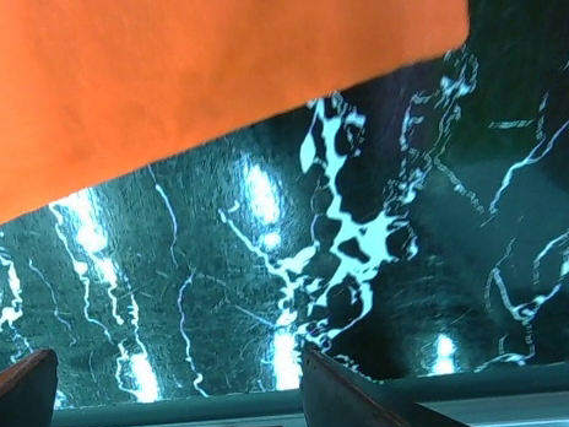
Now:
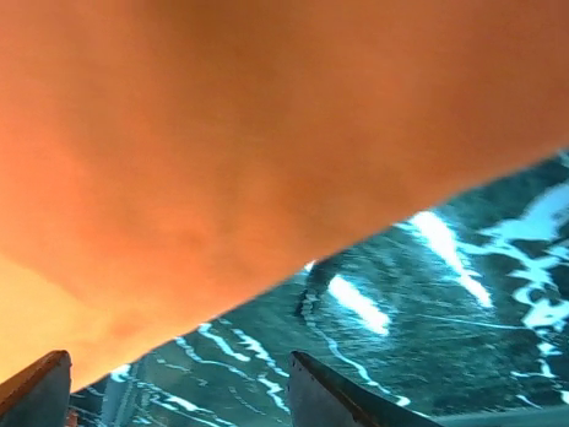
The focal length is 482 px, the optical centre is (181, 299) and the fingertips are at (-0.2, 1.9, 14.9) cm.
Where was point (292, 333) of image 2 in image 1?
[164, 305]
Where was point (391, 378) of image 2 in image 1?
[201, 356]
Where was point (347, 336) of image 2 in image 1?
[194, 315]
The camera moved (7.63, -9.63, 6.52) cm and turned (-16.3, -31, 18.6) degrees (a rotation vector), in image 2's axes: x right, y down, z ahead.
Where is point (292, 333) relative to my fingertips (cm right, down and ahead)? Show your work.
In image 1: (164, 305)
Lens distortion: small
With the camera's turn undone = (164, 305) rotated by (16.3, 31, -18.6) degrees = (428, 112)
Shift in y = 112 - 333 = -221 px
Pixels from centre = 112 - 299 = -187 px
Depth = (focal length × move down - pixels from centre × move ahead) / shift = (482 × (-9.63) - (-187) × 6.52) / (-221) = (-4641.66 - (-1219.24)) / (-221) = -3422.42 / (-221) = 15.5 cm
Right of the camera = (x - centre x) × depth / focal length = (292 - 181) × 15.5 / 482 = 3.6 cm
Down from the camera = (y - centre y) × depth / focal length = (333 - 299) × 15.5 / 482 = 1.1 cm
From the fingertips = (right, down, depth) - fingertips = (3.6, 1.1, 15.5) - (-0.2, 1.9, 14.9) = (3.8, -0.8, 0.6) cm
Between the fingers? maybe
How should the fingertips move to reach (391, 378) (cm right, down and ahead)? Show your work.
In image 1: (201, 356)
Lens distortion: small
With the camera's turn undone = (201, 356) rotated by (16.3, 31, -18.6) degrees = (494, 153)
Shift in y = 153 - 378 = -225 px
Pixels from centre = 153 - 299 = -146 px
Depth = (focal length × move down - pixels from centre × move ahead) / shift = (482 × (-9.63) - (-146) × 6.52) / (-225) = (-4641.66 - (-951.92)) / (-225) = -3689.74 / (-225) = 16.4 cm
Right of the camera = (x - centre x) × depth / focal length = (391 - 181) × 16.4 / 482 = 7.1 cm
Down from the camera = (y - centre y) × depth / focal length = (378 - 299) × 16.4 / 482 = 2.7 cm
From the fingertips = (right, down, depth) - fingertips = (7.1, 2.7, 16.4) - (-0.2, 1.9, 14.9) = (7.3, 0.8, 1.5) cm
Between the fingers? no
